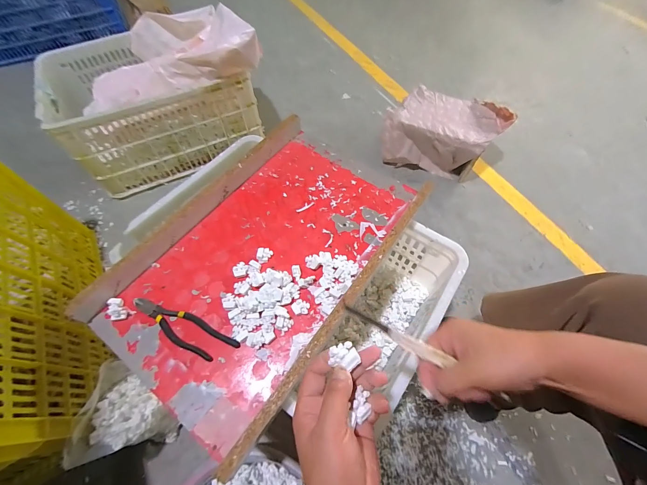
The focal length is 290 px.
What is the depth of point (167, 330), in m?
0.487
